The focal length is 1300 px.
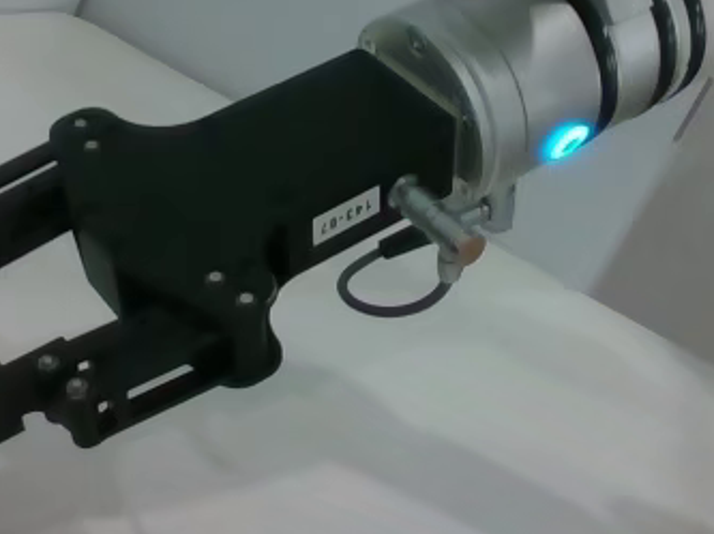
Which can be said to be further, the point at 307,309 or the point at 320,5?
the point at 320,5

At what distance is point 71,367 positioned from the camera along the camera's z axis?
28.4 centimetres

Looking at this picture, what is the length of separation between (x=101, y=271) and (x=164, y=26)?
1.927 feet

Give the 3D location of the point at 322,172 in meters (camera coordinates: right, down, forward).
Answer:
(-0.008, -0.023, 0.313)

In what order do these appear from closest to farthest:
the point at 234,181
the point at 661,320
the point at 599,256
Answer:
1. the point at 234,181
2. the point at 599,256
3. the point at 661,320

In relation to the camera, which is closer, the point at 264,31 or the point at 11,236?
the point at 11,236

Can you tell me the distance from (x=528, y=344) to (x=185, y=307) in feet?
1.405

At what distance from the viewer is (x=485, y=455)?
0.541 meters

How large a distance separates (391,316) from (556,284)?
0.230 m

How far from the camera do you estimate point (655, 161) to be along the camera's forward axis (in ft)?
2.639

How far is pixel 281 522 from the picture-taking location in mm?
419

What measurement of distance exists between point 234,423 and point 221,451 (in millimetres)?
22

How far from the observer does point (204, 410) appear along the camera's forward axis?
0.461 m

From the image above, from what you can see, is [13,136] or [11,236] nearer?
[11,236]

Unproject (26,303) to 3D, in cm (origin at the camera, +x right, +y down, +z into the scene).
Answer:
(-12.0, 1.3, 46.9)

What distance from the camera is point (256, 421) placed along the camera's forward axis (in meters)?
0.473

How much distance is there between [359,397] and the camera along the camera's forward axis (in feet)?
1.746

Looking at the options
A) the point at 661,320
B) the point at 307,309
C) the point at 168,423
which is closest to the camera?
the point at 168,423

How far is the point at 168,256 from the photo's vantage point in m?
0.293

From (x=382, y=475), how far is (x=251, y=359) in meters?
0.196

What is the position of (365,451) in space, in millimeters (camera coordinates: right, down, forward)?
(3, 69, 493)

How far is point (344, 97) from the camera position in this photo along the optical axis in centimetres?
32.8

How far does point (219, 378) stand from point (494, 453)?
0.879 ft
